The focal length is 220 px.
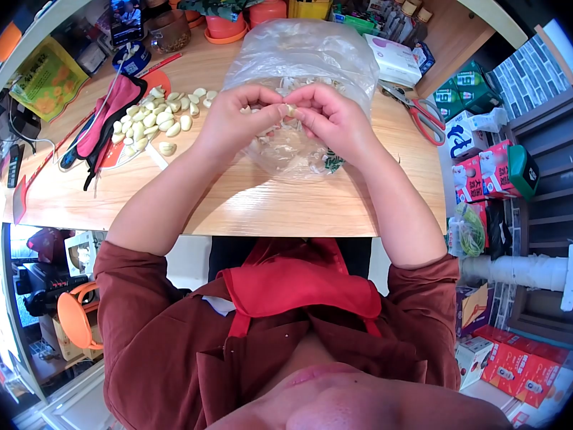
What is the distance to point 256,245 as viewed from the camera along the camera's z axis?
0.556 m

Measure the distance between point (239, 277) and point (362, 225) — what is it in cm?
19.5

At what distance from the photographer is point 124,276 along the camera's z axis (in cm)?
20.1

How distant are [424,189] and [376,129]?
133 mm

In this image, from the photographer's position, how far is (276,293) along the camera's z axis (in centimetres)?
26.3

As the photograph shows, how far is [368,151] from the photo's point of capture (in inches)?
8.91

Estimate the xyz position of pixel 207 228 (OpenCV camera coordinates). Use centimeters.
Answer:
(-11.2, 1.9, 29.8)

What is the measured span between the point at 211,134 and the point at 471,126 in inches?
57.00

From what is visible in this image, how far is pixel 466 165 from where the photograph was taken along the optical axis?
1006 mm

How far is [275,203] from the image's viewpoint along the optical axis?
0.309m

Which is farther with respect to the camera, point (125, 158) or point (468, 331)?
point (468, 331)

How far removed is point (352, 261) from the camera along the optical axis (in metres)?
0.560

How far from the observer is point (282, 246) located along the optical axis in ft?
1.833

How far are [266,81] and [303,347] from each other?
14.99 inches

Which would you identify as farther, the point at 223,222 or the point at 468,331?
the point at 468,331

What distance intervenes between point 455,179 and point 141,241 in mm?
1596

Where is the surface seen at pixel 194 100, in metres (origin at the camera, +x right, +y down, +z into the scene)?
(-0.153, -0.193, 0.309)

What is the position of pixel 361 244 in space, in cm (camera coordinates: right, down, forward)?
(20.1, 7.8, 56.3)

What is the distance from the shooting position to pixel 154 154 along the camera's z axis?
30.2cm

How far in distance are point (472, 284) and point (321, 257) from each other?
1267mm
